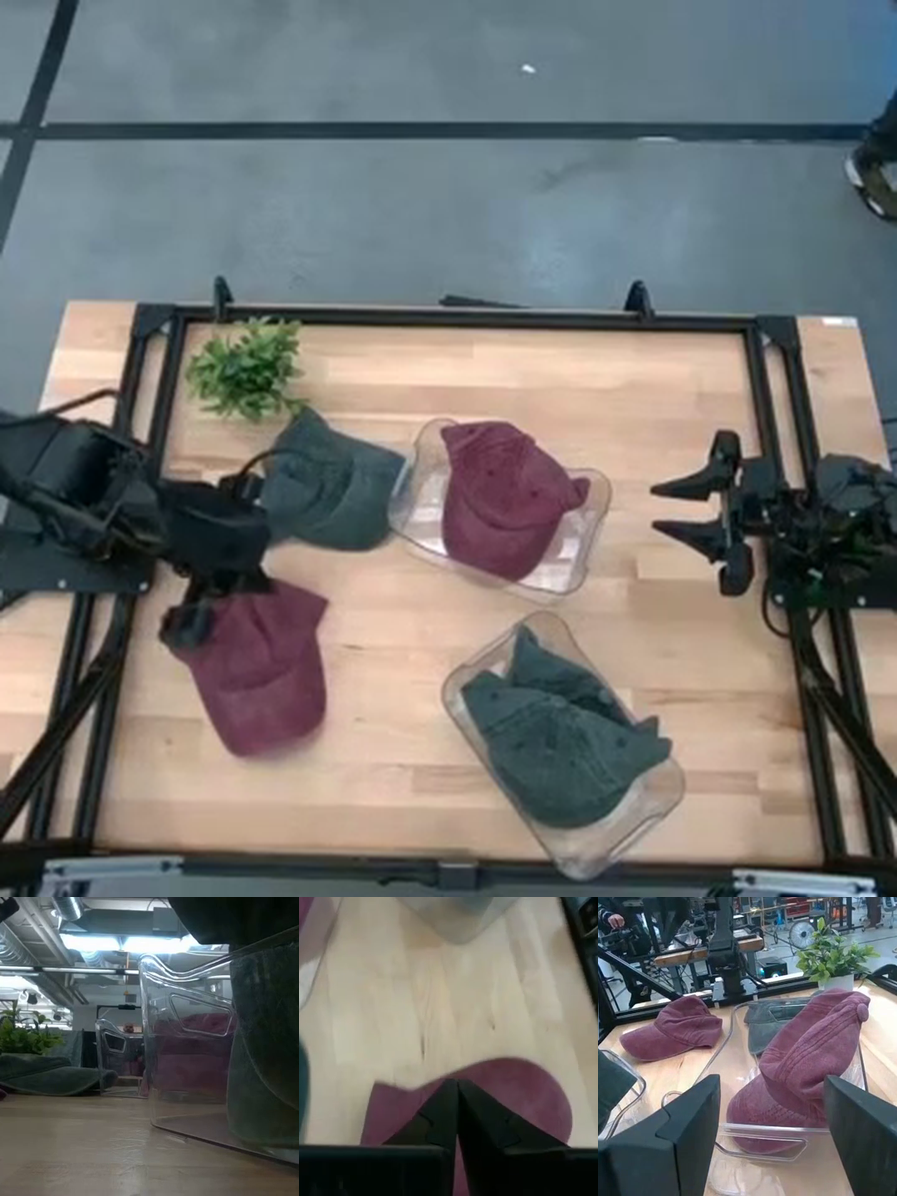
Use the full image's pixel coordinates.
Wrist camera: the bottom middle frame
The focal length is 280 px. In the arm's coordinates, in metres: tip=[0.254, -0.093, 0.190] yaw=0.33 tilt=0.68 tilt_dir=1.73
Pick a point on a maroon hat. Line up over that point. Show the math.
Maroon hat: pixel (408, 1100)
Going straight down, the gripper lands at: (413, 1119)
Error right in the picture ≈ -0.007 m
Error up in the picture ≈ 0.019 m
Picture right, in the arm's axes = (cos(yaw), sin(yaw)) = (cos(0.33), sin(0.33)) = (0.946, 0.324)
Picture up, in the arm's axes = (-sin(yaw), cos(yaw)) = (-0.324, 0.946)
Move = error right × picture right + error up × picture up = -0.007 × (0.946, 0.324) + 0.019 × (-0.324, 0.946) = (-0.013, 0.016) m
Target = tip + move = (0.254, -0.093) + (-0.013, 0.016) = (0.241, -0.077) m
Distance to move = √((-0.013)² + 0.016²) = 0.021 m
Lined up already (within 0.02 m)? 0.021 ≥ 0.02, so no
